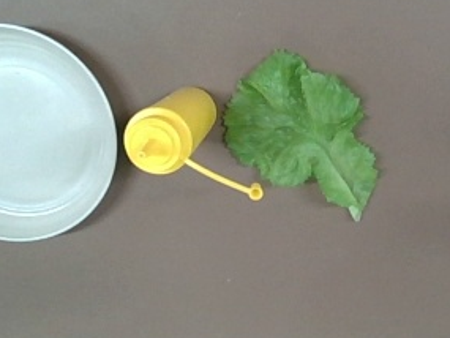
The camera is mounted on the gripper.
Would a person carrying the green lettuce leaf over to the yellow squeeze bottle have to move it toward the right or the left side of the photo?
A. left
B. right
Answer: A
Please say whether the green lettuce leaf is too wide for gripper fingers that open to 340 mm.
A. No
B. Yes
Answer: A
